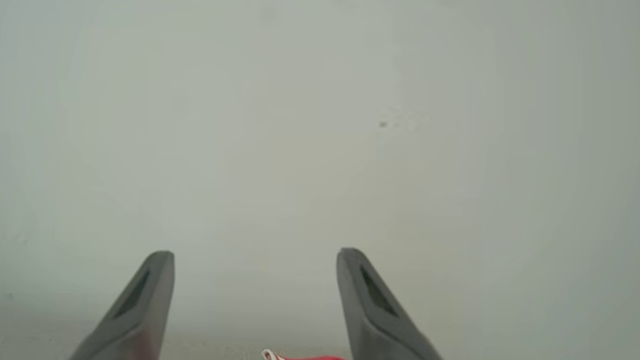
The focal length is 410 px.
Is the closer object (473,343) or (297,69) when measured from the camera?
(297,69)

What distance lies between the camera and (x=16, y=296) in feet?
1.470

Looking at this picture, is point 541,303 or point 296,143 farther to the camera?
point 541,303

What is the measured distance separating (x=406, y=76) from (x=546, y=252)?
0.974 feet

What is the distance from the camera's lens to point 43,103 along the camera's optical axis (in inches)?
14.93

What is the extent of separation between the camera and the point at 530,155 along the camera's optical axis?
0.489 meters

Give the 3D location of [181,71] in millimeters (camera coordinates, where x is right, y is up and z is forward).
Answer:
(-133, 104, 392)

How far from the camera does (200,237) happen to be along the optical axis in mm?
460

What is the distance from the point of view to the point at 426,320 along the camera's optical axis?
0.553 m

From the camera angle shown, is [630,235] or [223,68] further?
[630,235]

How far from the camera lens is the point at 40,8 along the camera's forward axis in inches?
13.74

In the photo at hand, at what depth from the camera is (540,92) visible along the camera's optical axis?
0.462m

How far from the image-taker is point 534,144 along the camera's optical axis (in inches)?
19.08

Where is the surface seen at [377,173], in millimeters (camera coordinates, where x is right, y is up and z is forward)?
(61, 7, 467)

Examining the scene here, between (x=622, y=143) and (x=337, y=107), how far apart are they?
32.4 centimetres

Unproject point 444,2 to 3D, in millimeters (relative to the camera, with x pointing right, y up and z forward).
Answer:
(113, 163, 410)

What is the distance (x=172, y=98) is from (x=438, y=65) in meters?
0.264

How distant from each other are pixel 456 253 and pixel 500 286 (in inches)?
3.34

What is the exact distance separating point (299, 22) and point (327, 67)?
49 mm

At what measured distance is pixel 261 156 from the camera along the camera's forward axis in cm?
43.7

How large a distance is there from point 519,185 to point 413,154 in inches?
5.36
